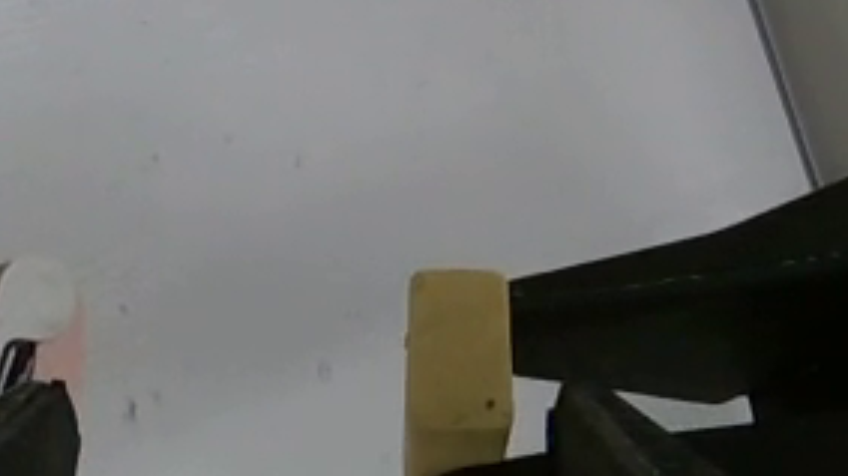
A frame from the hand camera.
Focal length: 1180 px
Does the small tan eraser at (459,306) have a width larger than 0.03 m? Return a boolean.
Answer:
False
